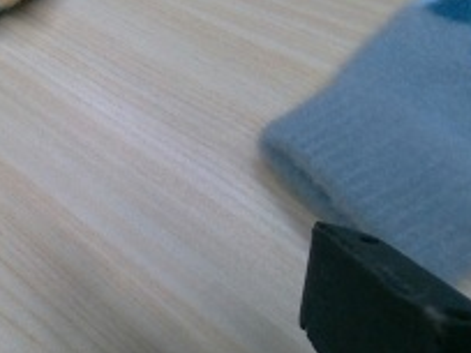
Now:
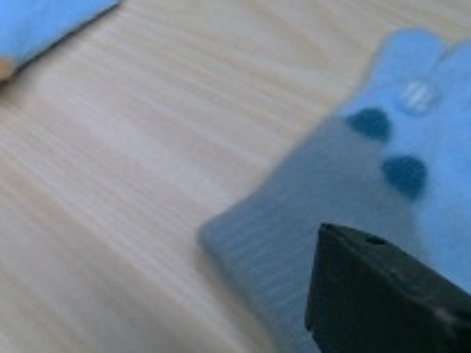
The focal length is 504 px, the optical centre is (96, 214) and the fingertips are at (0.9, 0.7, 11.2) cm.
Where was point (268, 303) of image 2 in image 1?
[352, 200]
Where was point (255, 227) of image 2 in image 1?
[330, 121]
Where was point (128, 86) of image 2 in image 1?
out of view
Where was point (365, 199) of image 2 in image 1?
[455, 90]
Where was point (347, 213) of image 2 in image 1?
[433, 107]
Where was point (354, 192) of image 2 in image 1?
[441, 83]
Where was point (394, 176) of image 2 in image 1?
out of view
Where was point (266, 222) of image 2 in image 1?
[343, 116]
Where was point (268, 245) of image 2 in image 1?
[348, 138]
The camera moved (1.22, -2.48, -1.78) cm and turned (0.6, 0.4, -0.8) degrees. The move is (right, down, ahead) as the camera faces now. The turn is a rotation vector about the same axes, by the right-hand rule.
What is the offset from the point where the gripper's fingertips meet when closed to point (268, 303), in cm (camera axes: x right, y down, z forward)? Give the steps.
In image 1: (352, 200)
Lens distortion: small
Corrected for the turn = (352, 200) rotated by (-0.6, -0.4, 0.8) degrees = (348, 209)
Shift in y = 209 - 303 = -94 px
Pixels from centre = 209 - 214 = -5 px
Depth = (focal length * move down - pixels from centre * move ahead) / shift = (504 * (-2.48) - (-5) * (-1.78)) / (-94) = (-1249.92 - 8.9) / (-94) = -1258.82 / (-94) = 13.4 cm
Right of the camera = (x - centre x) * depth / focal length = (268 - 96) * 13.4 / 504 = 4.6 cm
Down from the camera = (y - centre y) * depth / focal length = (303 - 214) * 13.4 / 504 = 2.4 cm
Offset = (right, down, depth) - fingertips = (4.6, 2.4, 13.4) - (0.9, 0.7, 11.2) = (3.7, 1.7, 2.2) cm
Would the fingertips close on that exact spot? no
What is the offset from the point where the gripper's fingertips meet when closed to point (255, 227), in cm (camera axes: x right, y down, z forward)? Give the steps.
In image 1: (330, 121)
Lens distortion: small
Corrected for the turn = (330, 121) rotated by (-0.6, -0.4, 0.8) degrees = (327, 130)
Shift in y = 130 - 227 = -97 px
Pixels from centre = 130 - 214 = -84 px
Depth = (focal length * move down - pixels from centre * move ahead) / shift = (504 * (-2.48) - (-84) * (-1.78)) / (-97) = (-1249.92 - 149.52) / (-97) = -1399.44 / (-97) = 14.4 cm
Right of the camera = (x - centre x) * depth / focal length = (255 - 96) * 14.4 / 504 = 4.5 cm
Down from the camera = (y - centre y) * depth / focal length = (227 - 214) * 14.4 / 504 = 0.4 cm
Offset = (right, down, depth) - fingertips = (4.5, 0.4, 14.4) - (0.9, 0.7, 11.2) = (3.6, -0.3, 3.2) cm
Would the fingertips close on that exact spot? no
